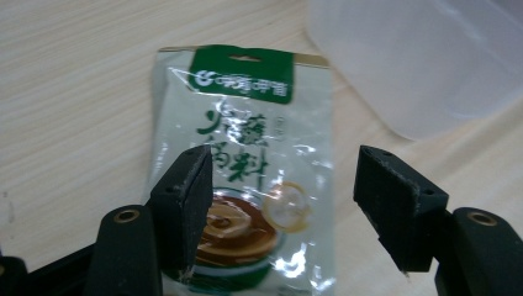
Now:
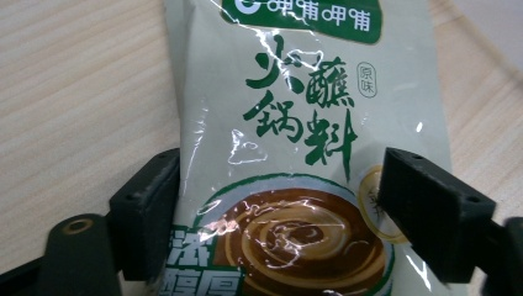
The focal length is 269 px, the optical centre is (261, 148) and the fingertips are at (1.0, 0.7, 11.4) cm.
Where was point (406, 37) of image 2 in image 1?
[311, 100]
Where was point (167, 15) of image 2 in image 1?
[153, 85]
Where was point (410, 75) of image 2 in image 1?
[311, 125]
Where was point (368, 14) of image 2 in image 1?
[285, 85]
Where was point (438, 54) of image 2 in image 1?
[334, 111]
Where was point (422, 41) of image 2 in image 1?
[322, 102]
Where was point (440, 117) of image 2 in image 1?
[331, 154]
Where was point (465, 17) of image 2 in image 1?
[354, 88]
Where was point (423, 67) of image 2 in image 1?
[322, 119]
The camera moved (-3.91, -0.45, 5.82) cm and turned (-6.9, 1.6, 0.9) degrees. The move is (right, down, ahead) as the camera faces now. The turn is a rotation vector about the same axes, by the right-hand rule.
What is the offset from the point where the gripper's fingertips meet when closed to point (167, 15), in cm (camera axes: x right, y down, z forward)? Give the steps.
In image 1: (153, 85)
Lens distortion: small
Without the rotation = (153, 85) rotated by (6.9, -1.6, -0.9) degrees = (139, 51)
Disparity in y = 51 - 15 = 36 px
Pixels from centre = 51 - 148 = -97 px
Depth = (focal length × move down - pixels from centre × move ahead) / disparity = (269 × (-0.45) - (-97) × 5.82) / 36 = (-121.05 - (-564.54)) / 36 = 443.49 / 36 = 12.3 cm
Right of the camera = (x - centre x) × depth / focal length = (167 - 261) × 12.3 / 269 = -4.3 cm
Down from the camera = (y - centre y) × depth / focal length = (15 - 148) × 12.3 / 269 = -6.1 cm
Offset = (right, down, depth) - fingertips = (-4.3, -6.1, 12.3) - (1.0, 0.7, 11.4) = (-5.3, -6.8, 0.9) cm
If I closed now, would that point be between the fingertips? no
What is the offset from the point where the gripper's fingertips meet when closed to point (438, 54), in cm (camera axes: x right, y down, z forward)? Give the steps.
In image 1: (334, 111)
Lens distortion: small
Without the rotation = (334, 111) rotated by (6.9, -1.6, -0.9) degrees = (327, 77)
Disparity in x = 327 - 438 = -111 px
Pixels from centre = 327 - 261 = 66 px
Depth = (focal length × move right - pixels from centre × move ahead) / disparity = (269 × (-3.91) - 66 × 5.82) / (-111) = (-1051.79 - 384.12) / (-111) = -1435.91 / (-111) = 12.9 cm
Right of the camera = (x - centre x) × depth / focal length = (438 - 261) × 12.9 / 269 = 8.5 cm
Down from the camera = (y - centre y) × depth / focal length = (54 - 148) × 12.9 / 269 = -4.5 cm
Offset = (right, down, depth) - fingertips = (8.5, -4.5, 12.9) - (1.0, 0.7, 11.4) = (7.5, -5.2, 1.5) cm
If I closed now, would that point be between the fingertips? no
